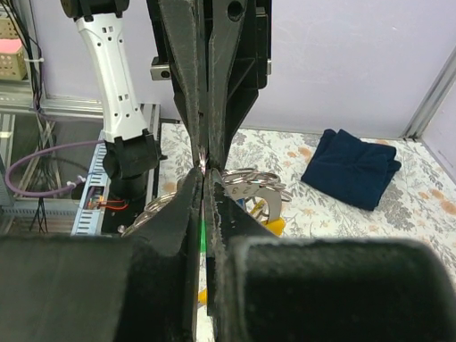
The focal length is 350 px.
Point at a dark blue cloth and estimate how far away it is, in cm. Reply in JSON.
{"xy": [352, 170], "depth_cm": 76.3}
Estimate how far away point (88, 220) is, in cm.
61.1
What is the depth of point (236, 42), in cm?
17.4
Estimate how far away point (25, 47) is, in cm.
77.6
